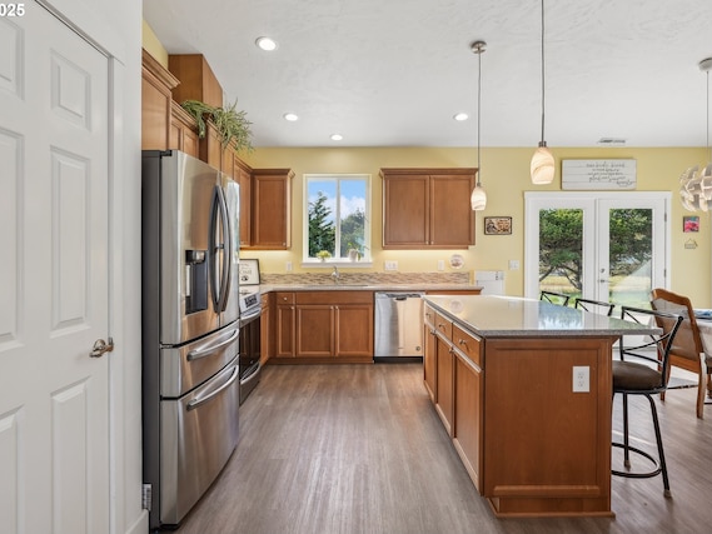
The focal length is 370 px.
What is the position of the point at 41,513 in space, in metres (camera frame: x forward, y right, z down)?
(1.21, -0.99, 0.78)

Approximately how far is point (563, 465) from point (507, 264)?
3.66m

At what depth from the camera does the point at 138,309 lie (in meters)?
1.72

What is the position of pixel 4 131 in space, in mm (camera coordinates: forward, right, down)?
(1096, -998, -384)

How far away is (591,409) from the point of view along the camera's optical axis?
173cm

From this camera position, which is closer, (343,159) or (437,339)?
(437,339)

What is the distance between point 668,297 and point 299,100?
12.1 ft

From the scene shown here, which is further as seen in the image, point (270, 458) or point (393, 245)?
point (393, 245)

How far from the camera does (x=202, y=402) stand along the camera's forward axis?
191cm

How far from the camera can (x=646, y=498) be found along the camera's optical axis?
187 cm

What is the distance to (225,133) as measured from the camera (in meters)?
3.24

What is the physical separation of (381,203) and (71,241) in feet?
13.4

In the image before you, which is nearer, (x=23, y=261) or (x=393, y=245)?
(x=23, y=261)

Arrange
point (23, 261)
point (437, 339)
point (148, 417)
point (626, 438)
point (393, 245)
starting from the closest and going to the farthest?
point (23, 261) → point (148, 417) → point (626, 438) → point (437, 339) → point (393, 245)

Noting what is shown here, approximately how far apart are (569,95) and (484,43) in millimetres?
1394

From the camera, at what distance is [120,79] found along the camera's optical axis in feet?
5.16

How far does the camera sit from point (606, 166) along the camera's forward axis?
16.3ft

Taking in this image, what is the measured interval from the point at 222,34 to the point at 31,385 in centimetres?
263

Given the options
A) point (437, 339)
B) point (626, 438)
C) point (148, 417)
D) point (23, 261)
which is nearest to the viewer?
point (23, 261)

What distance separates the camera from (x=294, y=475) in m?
2.15

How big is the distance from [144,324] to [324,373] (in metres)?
2.64

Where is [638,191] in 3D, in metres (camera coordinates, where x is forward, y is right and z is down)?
(4.97, 3.86, -1.02)

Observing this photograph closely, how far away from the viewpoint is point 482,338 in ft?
5.79
